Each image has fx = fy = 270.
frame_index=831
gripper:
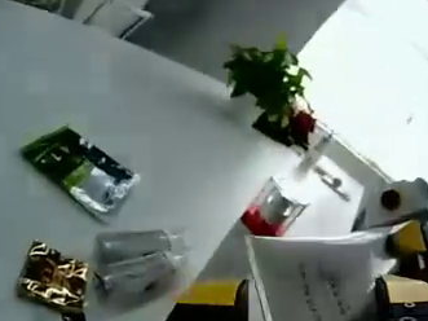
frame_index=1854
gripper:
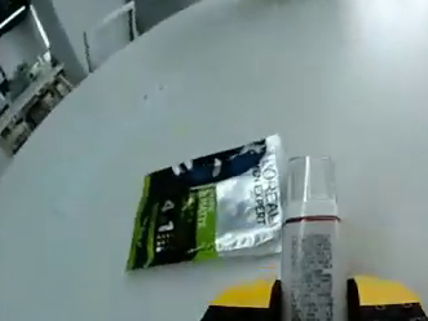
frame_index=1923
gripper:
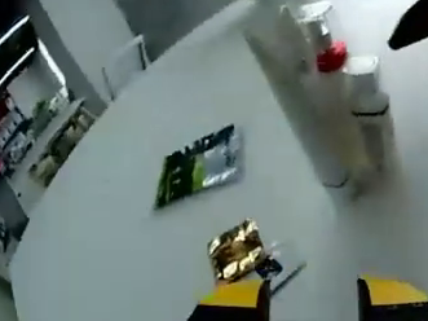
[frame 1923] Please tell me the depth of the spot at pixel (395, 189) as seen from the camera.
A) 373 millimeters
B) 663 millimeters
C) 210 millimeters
C
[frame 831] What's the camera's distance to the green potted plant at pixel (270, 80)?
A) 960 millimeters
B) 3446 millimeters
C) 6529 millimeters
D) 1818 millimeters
A
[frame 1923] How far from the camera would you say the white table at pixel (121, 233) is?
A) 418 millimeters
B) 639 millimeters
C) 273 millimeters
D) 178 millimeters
A
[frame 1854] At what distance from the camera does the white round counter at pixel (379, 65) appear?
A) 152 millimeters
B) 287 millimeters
B
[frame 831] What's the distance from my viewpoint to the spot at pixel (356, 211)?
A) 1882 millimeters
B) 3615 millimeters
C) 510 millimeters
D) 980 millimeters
D
